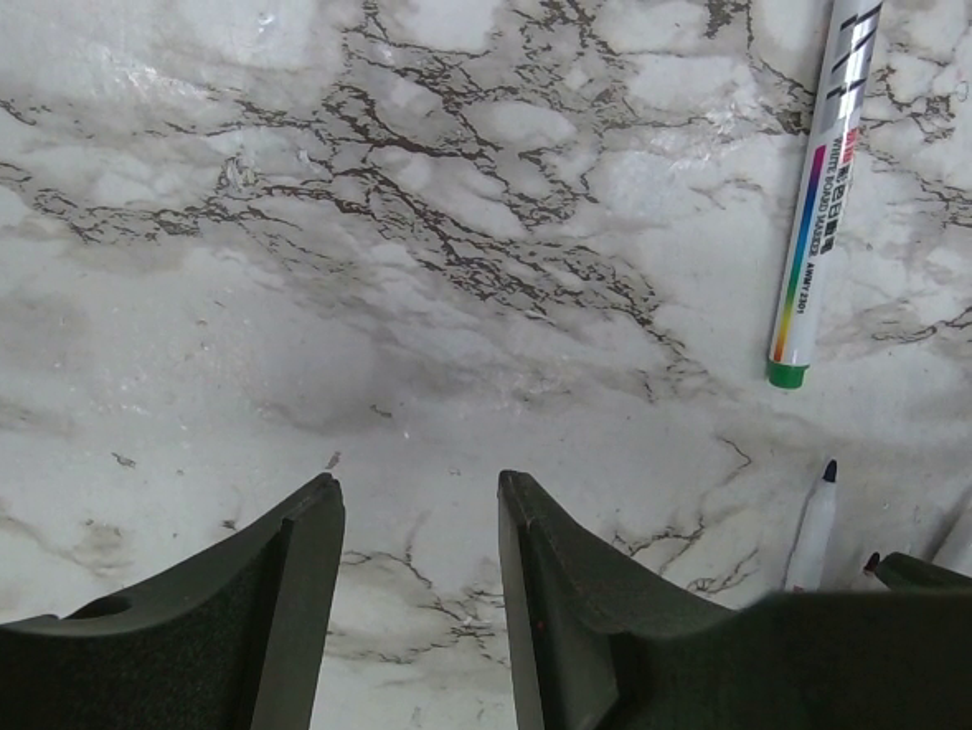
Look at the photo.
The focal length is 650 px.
Right now, the green cap at 783,375 is 11.0 cm from the gripper tips.
